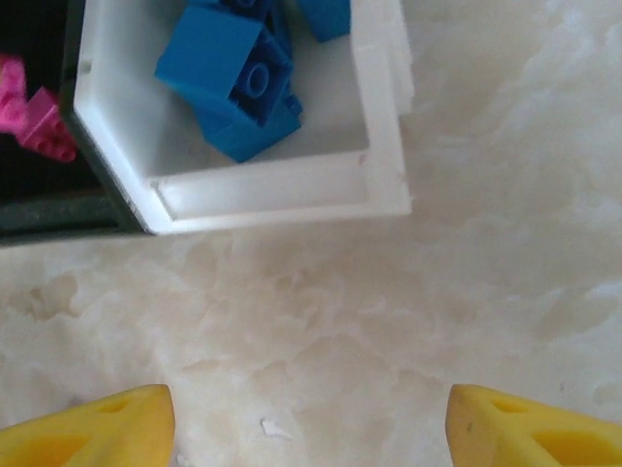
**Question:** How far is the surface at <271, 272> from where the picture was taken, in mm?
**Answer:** 213 millimetres, roughly.

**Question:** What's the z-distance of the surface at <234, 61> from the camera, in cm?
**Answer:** Around 16.1 centimetres.

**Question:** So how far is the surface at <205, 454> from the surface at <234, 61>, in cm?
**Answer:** Best guess: 17.9 centimetres.

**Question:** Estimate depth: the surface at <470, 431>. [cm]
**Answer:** It's 8.1 centimetres away.

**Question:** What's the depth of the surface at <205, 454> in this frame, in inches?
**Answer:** Estimated at 8.2 inches.

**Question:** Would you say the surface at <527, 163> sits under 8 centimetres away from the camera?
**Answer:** no

